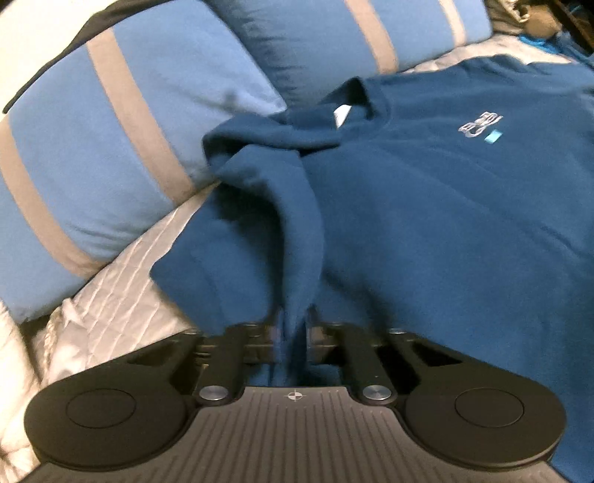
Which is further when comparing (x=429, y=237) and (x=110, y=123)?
(x=110, y=123)

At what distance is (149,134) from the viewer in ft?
1.00

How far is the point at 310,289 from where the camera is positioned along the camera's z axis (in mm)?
147

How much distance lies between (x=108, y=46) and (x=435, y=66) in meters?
0.53

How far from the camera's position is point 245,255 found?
0.23m

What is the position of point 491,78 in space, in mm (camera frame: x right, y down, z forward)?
(278, -239, 258)

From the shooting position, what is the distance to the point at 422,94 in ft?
0.97

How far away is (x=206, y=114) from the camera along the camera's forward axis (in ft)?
1.06

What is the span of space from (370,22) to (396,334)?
1.521ft

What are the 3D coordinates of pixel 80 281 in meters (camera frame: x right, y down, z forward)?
(-0.342, 0.053, 0.343)

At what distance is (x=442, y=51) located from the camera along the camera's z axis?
36.9 cm

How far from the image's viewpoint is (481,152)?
20.4 centimetres

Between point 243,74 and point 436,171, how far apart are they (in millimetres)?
288

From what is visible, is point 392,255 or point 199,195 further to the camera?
point 199,195

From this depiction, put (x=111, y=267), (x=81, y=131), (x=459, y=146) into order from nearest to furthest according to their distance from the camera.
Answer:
(x=459, y=146) → (x=81, y=131) → (x=111, y=267)

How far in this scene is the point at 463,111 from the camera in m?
0.25

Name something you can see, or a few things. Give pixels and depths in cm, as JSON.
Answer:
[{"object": "collar", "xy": [356, 111], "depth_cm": 31.9}, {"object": "sleeve", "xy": [297, 237], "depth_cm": 15.6}, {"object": "blue sweatshirt", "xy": [426, 222], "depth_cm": 16.6}]

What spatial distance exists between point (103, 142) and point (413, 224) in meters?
0.37
